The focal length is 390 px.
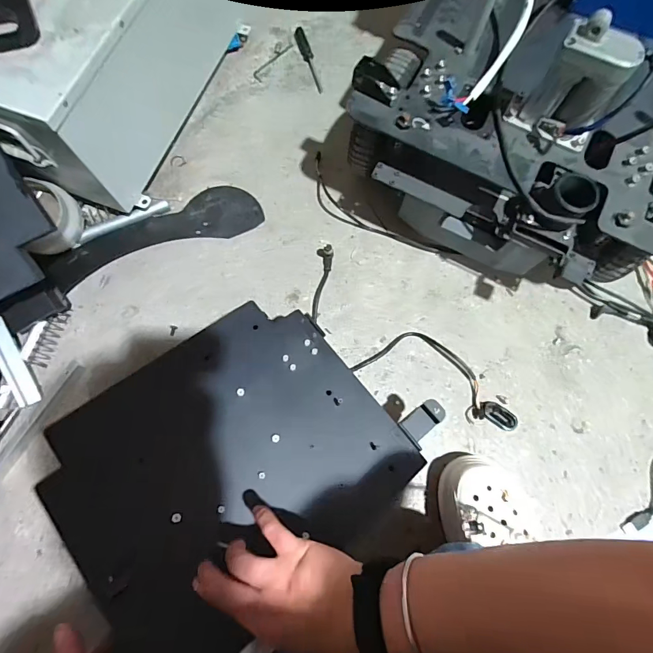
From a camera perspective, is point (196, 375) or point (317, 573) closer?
point (317, 573)

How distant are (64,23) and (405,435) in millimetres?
624

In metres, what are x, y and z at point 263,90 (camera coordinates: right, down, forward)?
(-0.110, -0.415, 0.688)

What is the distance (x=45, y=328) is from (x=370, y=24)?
766 millimetres

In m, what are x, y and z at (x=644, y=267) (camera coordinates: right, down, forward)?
(0.489, -0.090, 0.601)

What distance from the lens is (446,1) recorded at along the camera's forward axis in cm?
52.5

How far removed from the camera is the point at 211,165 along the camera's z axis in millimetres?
650

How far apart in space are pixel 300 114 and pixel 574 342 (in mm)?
578

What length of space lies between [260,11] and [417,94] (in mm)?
434

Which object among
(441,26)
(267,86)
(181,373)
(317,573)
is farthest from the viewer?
(267,86)

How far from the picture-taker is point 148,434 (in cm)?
41.2

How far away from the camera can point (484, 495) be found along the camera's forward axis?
46.8 cm

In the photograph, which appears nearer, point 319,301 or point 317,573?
point 317,573

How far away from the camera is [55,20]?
45.4 centimetres

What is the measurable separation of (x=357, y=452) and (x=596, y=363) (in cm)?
40.1

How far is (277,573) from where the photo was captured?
0.32m

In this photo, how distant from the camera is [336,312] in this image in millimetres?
593

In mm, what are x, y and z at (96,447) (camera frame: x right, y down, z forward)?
(-235, 124, 399)

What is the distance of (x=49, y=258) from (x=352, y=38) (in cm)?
64.5

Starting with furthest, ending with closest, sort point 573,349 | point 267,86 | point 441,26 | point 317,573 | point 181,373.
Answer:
point 267,86 > point 573,349 > point 441,26 > point 181,373 > point 317,573

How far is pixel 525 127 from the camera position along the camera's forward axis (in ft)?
1.54

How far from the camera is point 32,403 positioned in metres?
0.55

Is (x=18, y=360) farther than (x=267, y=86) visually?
No
